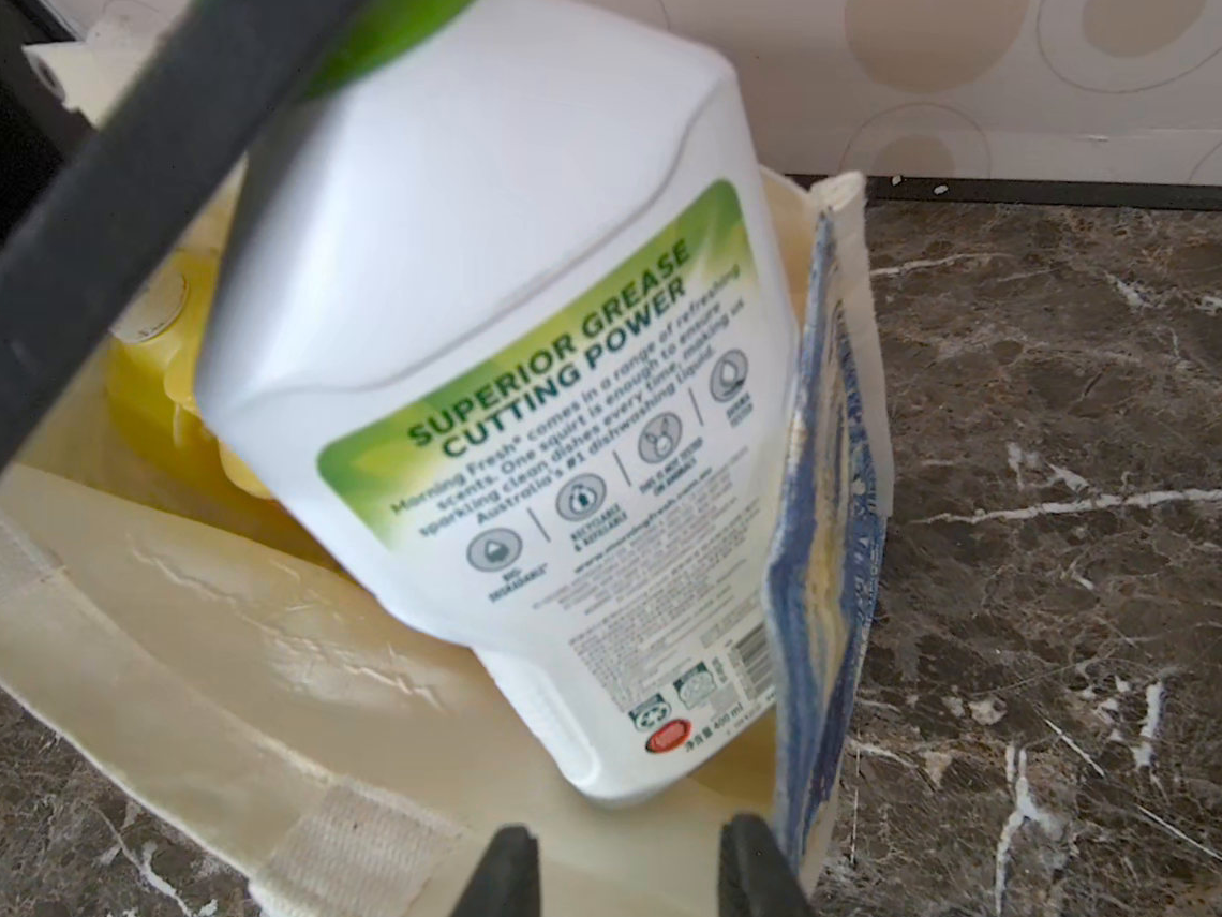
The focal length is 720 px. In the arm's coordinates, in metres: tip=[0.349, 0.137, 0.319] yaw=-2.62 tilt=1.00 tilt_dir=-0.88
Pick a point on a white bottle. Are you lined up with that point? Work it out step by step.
White bottle: pixel (497, 356)
Going straight down, the gripper lands at: (788, 879)
Offset right in the image ≈ -0.006 m
Offset up in the image ≈ 0.046 m
Image right, in the arm's axes = (cos(yaw), sin(yaw)) = (cos(-2.62), sin(-2.62)) = (-0.867, -0.498)
Image up, in the arm's axes = (-sin(yaw), cos(yaw)) = (0.498, -0.867)
Move = offset right × image right + offset up × image up = -0.006 × (-0.867, -0.498) + 0.046 × (0.498, -0.867) = (0.028, -0.037) m
Target = tip + move = (0.349, 0.137) + (0.028, -0.037) = (0.377, 0.100) m
Length of the move = √(0.028² + (-0.037)²) = 0.046 m
Lined up (within 0.02 m)? 0.046 ≥ 0.02, so no
